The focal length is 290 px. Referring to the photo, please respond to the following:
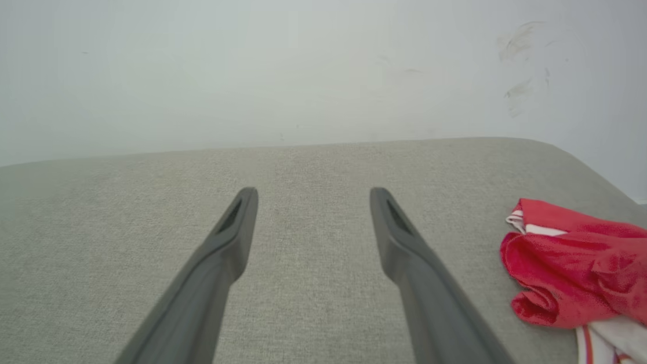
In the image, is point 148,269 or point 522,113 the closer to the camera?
point 148,269

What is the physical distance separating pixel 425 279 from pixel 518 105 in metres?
0.63

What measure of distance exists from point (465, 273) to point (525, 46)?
19.11 inches

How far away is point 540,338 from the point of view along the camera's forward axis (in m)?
0.19

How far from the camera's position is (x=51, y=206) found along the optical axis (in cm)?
34.0

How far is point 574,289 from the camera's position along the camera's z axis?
20.1cm

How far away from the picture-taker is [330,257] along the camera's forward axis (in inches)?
9.79

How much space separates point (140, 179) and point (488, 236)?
43.3 centimetres

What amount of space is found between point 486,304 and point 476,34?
1.567 ft

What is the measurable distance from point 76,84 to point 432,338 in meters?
0.79

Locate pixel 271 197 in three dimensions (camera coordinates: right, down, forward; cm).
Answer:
(-6.1, 1.8, 32.5)

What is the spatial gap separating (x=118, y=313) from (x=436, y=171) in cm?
35.4

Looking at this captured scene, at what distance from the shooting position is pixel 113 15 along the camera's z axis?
495 millimetres

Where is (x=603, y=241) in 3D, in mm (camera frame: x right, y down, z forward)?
(208, 44, 210)

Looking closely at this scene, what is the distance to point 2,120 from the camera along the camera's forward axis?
2.047ft

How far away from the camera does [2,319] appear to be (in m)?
0.21

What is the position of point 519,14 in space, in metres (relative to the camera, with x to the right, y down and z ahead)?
(0.334, -0.286, 0.478)

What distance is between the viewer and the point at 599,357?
0.17m

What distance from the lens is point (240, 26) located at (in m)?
0.50

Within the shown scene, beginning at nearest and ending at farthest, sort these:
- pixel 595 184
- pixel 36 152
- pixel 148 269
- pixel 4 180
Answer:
pixel 148 269 → pixel 595 184 → pixel 4 180 → pixel 36 152

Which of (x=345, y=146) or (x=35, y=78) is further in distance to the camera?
(x=35, y=78)

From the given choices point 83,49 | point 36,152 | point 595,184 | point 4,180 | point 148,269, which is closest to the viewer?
point 148,269

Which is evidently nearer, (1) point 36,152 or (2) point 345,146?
(2) point 345,146
